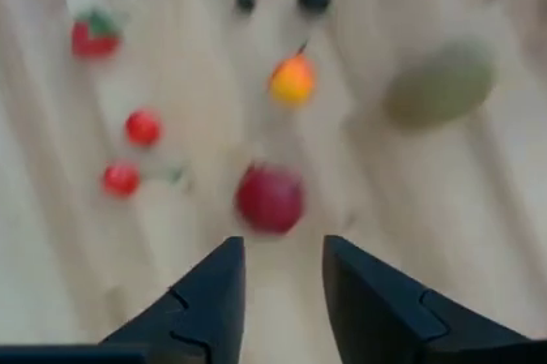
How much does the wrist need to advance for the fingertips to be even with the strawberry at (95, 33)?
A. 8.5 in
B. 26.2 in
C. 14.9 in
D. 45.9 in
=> A.
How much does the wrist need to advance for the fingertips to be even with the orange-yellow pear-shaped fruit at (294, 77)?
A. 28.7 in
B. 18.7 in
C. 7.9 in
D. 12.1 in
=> C.
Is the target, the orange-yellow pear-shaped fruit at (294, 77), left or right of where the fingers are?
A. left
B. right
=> B.
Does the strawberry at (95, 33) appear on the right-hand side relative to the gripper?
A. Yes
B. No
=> B.
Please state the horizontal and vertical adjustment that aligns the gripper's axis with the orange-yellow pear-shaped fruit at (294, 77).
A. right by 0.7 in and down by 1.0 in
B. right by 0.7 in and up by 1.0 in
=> B.
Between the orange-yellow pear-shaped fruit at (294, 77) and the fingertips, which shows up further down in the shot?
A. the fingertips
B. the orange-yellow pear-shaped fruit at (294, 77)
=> A.
